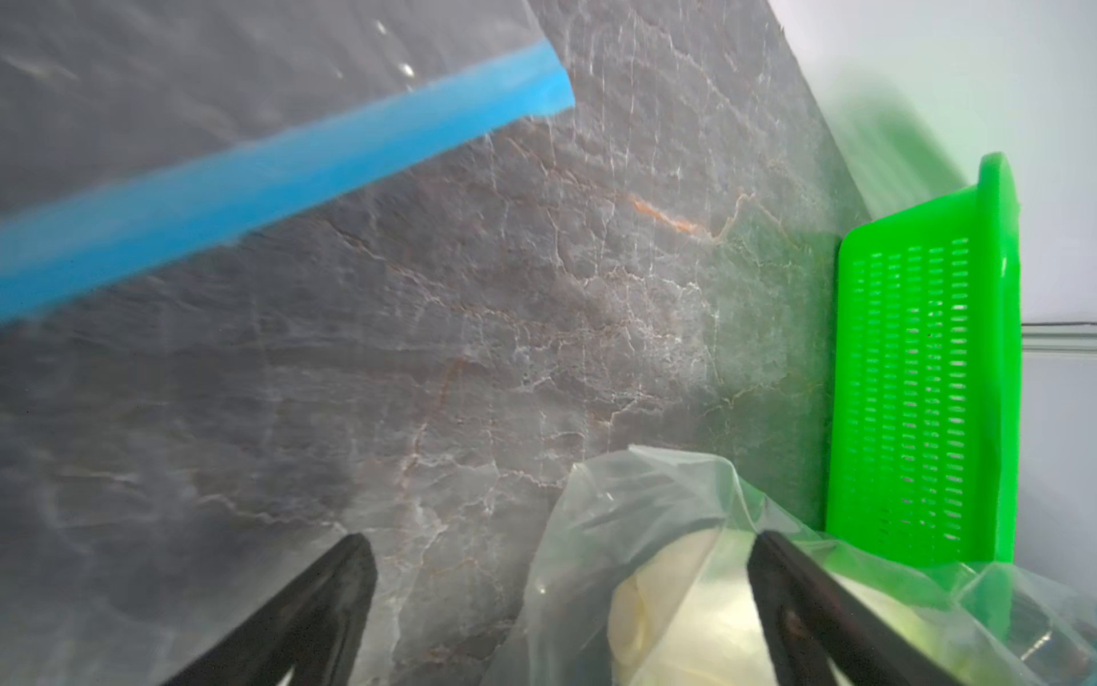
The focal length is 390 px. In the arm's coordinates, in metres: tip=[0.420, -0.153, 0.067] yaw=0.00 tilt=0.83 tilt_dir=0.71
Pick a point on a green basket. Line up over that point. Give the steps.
Green basket: pixel (927, 370)
Spot straight below the gripper: (464, 498)
Gap right in the image ≈ 0.321 m
Gap up in the image ≈ 0.035 m
Image right, in the arm's axes = (cos(yaw), sin(yaw)) = (cos(0.00), sin(0.00)) = (1.000, 0.000)
Image up, in the arm's axes = (-sin(yaw), cos(yaw)) = (0.000, 1.000)
Move = gap right × image right + gap up × image up = 0.321 × (1.000, 0.000) + 0.035 × (0.000, 1.000) = (0.321, 0.035) m
New position = tip + move = (0.420, -0.153) + (0.321, 0.035) = (0.741, -0.118) m
Distance to move = √(0.321² + 0.035²) = 0.323 m
Lined up to begin with (within 0.02 m)? 0.323 ≥ 0.02, so no
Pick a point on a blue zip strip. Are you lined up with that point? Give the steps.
Blue zip strip: pixel (97, 236)
Spot straight below the gripper: (464, 498)
Gap right in the image ≈ -0.078 m
Gap up in the image ≈ 0.064 m
Image right, in the arm's axes = (cos(yaw), sin(yaw)) = (cos(0.00), sin(0.00)) = (1.000, 0.000)
Image up, in the arm's axes = (-sin(yaw), cos(yaw)) = (0.000, 1.000)
Move = gap right × image right + gap up × image up = -0.078 × (1.000, 0.000) + 0.064 × (0.000, 1.000) = (-0.078, 0.064) m
New position = tip + move = (0.420, -0.153) + (-0.078, 0.064) = (0.342, -0.089) m
Distance to move = √((-0.078)² + 0.064²) = 0.101 m
Lined up (within 0.02 m)? 0.101 ≥ 0.02, so no
